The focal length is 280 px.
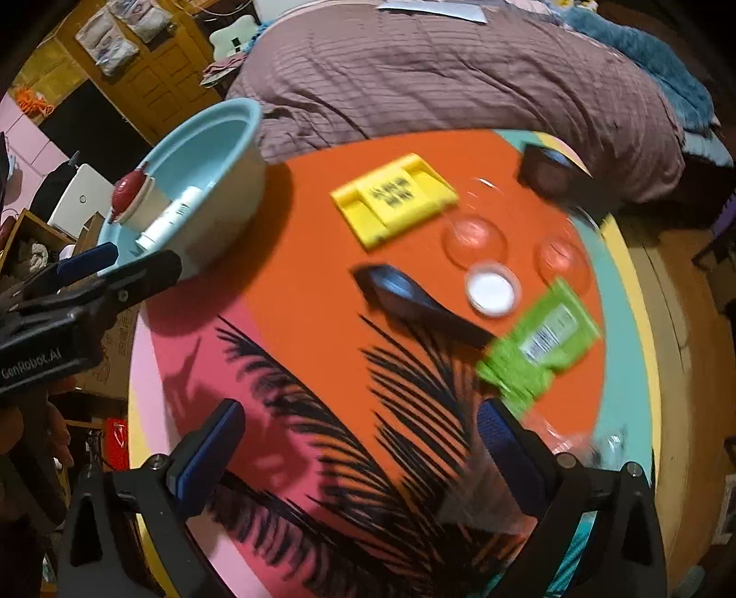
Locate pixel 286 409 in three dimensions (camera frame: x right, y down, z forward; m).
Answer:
(-0.061, 0.073, 0.221)

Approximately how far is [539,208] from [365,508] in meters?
0.297

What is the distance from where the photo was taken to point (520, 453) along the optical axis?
0.239 feet

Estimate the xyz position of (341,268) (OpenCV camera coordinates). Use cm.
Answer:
(-1.7, -4.7, 24.8)

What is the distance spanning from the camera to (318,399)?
0.216 meters

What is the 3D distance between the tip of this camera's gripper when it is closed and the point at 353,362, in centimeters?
8.9

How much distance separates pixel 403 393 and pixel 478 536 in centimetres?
12.9

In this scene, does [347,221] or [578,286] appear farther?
[347,221]

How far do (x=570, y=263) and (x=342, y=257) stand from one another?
204 millimetres

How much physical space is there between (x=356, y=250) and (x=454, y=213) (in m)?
0.098

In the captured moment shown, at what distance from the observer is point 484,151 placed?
9.72 inches

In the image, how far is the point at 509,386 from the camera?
17.5 centimetres

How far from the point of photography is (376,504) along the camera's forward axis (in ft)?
0.591

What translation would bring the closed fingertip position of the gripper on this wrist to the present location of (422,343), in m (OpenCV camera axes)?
(0.045, -0.019, 0.079)

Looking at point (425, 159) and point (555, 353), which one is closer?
point (555, 353)

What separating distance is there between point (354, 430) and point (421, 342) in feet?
0.272

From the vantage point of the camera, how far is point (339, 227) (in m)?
0.264

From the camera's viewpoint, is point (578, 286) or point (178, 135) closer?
point (578, 286)

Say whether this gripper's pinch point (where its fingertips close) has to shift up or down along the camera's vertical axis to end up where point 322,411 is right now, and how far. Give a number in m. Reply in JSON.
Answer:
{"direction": "down", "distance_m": 0.034}

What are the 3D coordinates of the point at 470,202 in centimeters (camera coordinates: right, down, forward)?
(10.3, -11.1, 23.4)

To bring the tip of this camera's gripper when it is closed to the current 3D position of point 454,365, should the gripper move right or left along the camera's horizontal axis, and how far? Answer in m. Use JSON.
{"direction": "right", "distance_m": 0.068}

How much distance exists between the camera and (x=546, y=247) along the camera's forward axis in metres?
0.198

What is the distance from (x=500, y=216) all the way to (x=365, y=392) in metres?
0.192

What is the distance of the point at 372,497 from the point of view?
0.183 metres

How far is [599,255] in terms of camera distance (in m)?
0.178
